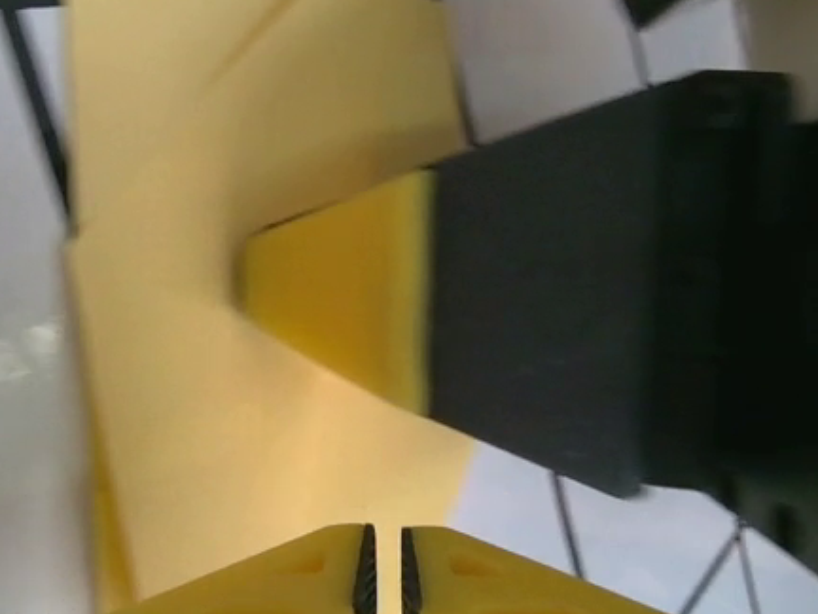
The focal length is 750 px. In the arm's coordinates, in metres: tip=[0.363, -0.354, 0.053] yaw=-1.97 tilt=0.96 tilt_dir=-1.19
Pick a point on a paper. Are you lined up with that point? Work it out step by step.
Paper: pixel (213, 397)
Where the gripper would land if lowered straight down: (204, 521)
Error right in the image ≈ 0.001 m
Error up in the image ≈ 0.020 m
Image right, in the arm's axes = (cos(yaw), sin(yaw)) = (cos(-1.97), sin(-1.97)) = (-0.389, -0.921)
Image up, in the arm's axes = (-sin(yaw), cos(yaw)) = (0.921, -0.389)
Move = error right * image right + error up * image up = 0.001 * (-0.389, -0.921) + 0.020 * (0.921, -0.389) = (0.018, -0.009) m
New position = tip + move = (0.363, -0.354) + (0.018, -0.009) = (0.381, -0.363) m
Length of the move = sqrt(0.018^2 + (-0.009)^2) = 0.02012 m
Lined up (within 0.02 m)? 0.02012 >= 0.02, so no
